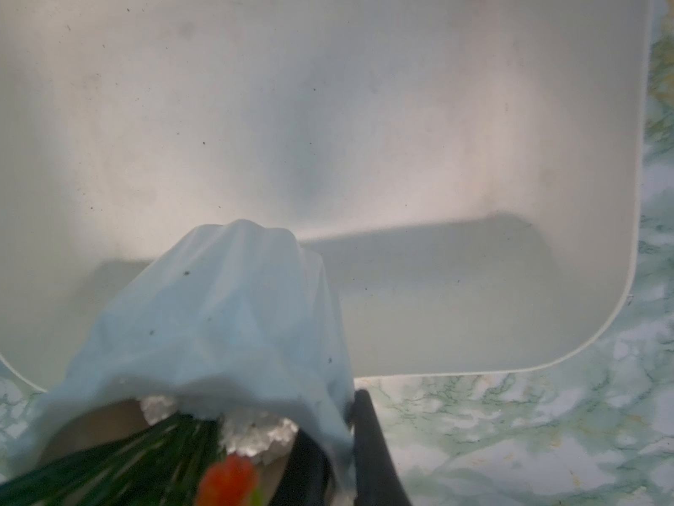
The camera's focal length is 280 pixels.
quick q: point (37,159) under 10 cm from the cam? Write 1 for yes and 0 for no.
0
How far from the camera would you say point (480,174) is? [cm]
20 cm
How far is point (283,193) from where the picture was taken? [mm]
211 mm
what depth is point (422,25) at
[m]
0.18 m
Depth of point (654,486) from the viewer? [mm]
254 mm
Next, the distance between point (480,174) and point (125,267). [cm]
28 cm
